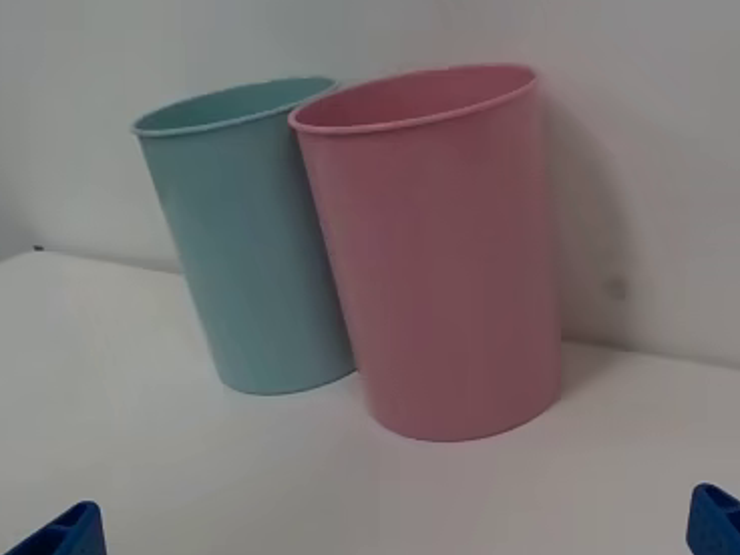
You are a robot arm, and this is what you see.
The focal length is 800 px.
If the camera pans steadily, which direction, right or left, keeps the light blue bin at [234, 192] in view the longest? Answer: left
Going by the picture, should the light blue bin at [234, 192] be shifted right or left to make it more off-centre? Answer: left
